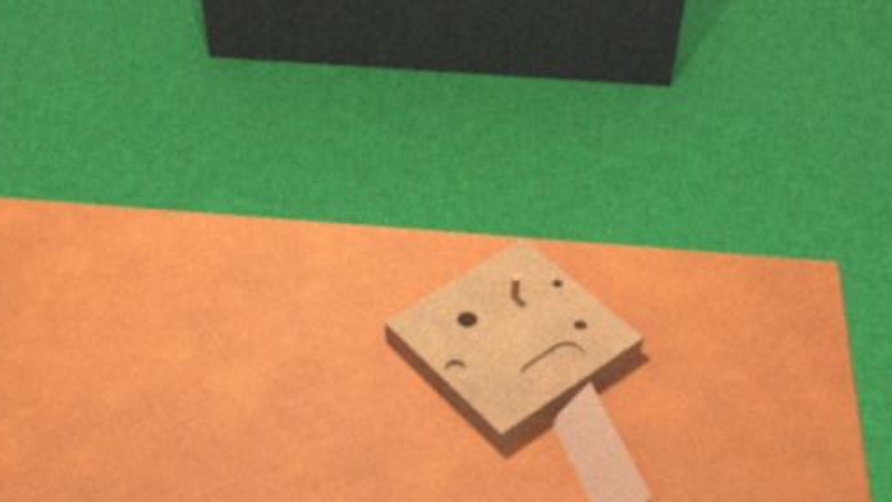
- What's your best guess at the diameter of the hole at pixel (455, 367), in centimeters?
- 2cm.
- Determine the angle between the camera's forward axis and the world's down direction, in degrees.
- 43°.
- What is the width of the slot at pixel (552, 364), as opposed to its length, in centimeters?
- 3cm.
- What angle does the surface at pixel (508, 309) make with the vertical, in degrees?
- 90°.
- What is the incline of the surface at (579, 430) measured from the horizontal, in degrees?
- 53°.
